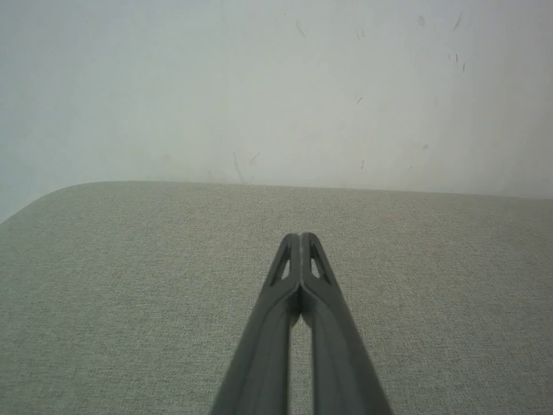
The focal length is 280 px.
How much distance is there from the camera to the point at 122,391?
205 millimetres

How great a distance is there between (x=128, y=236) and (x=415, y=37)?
0.532 m

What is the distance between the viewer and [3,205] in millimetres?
737

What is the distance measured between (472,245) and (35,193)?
0.882 m

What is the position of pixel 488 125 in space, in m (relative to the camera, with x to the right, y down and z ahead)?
(0.427, -0.165, 0.522)

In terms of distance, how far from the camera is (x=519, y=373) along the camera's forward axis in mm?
196

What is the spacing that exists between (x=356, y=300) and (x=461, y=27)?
19.53 inches

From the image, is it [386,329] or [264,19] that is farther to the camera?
[264,19]

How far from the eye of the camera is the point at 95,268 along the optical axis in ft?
1.001

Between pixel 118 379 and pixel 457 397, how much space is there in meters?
0.238

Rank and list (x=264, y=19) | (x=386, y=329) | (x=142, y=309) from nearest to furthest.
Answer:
1. (x=386, y=329)
2. (x=142, y=309)
3. (x=264, y=19)

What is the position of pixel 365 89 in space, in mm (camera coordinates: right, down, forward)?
(165, -220, 510)

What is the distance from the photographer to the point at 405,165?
0.584 metres

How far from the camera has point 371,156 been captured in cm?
58.0

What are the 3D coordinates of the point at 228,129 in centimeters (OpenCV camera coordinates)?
(-9.4, -15.4, 57.9)

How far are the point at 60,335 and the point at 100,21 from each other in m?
0.498

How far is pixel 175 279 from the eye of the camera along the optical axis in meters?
0.285

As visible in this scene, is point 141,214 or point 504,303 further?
point 141,214

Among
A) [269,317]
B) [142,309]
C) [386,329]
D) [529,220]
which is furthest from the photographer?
[529,220]

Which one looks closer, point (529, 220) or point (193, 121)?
point (529, 220)

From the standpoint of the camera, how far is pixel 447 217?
1.240ft

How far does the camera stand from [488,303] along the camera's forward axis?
9.66 inches

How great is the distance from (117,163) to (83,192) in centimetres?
18.8
